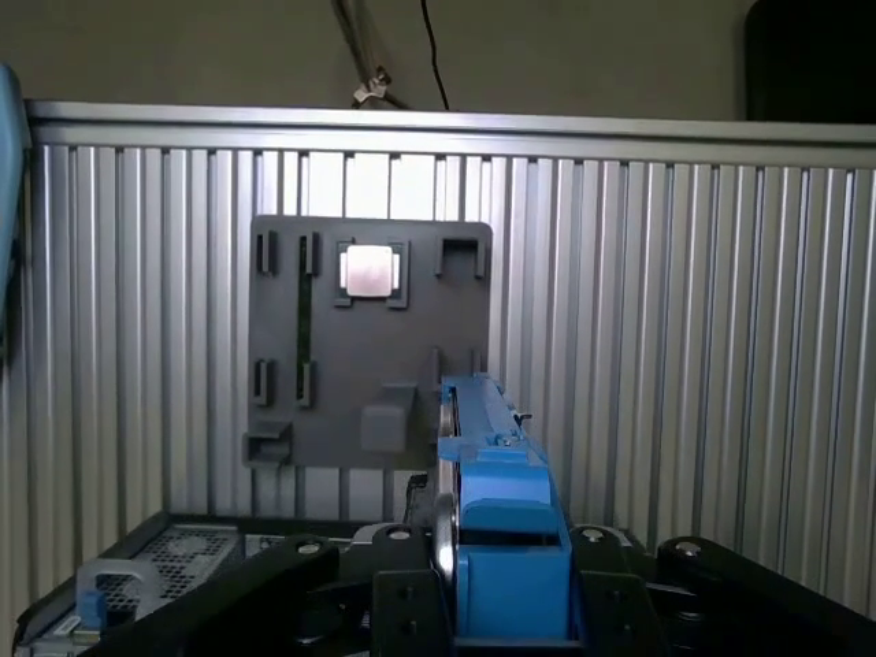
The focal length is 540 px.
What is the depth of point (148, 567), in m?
0.342
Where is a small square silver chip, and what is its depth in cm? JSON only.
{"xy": [371, 271], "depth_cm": 44.6}
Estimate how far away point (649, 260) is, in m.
0.469
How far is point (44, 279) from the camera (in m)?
0.467
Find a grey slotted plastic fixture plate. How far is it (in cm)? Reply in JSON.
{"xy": [371, 342], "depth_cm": 46.1}
